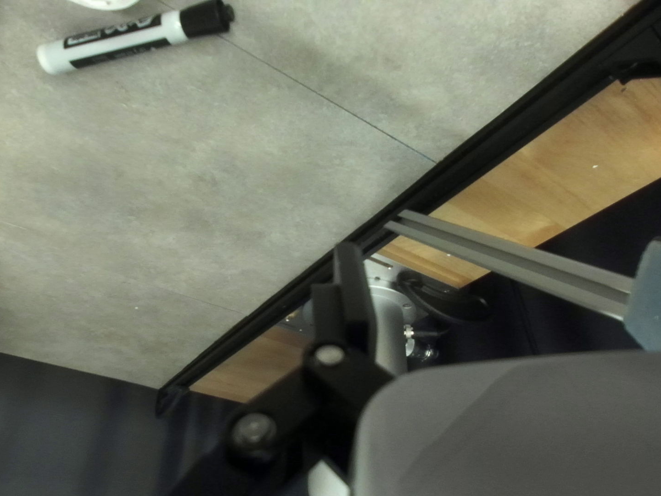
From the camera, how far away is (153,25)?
0.273 meters

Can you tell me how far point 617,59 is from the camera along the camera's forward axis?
0.904 feet

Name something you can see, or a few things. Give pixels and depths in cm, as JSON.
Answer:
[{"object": "marker", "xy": [133, 39], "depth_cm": 27.8}]

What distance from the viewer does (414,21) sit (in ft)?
0.930

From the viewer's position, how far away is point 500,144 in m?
0.324

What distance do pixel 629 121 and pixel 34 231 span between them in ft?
1.629

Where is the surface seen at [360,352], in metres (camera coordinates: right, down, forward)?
(0.006, 0.023, 0.106)

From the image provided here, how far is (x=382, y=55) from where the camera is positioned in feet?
0.990

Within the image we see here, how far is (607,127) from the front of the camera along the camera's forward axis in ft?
1.129

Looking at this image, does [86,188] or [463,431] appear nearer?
[463,431]

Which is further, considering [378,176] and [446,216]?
[446,216]

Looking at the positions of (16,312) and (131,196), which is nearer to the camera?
(131,196)

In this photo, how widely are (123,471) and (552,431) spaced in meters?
0.785

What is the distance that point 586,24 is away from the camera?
28.3 centimetres

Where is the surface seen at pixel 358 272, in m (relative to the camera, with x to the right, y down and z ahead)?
(0.007, 0.006, 0.128)

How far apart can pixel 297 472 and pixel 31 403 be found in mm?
732

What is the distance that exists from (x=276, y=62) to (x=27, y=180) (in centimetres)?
24.0

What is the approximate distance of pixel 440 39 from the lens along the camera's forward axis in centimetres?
29.2
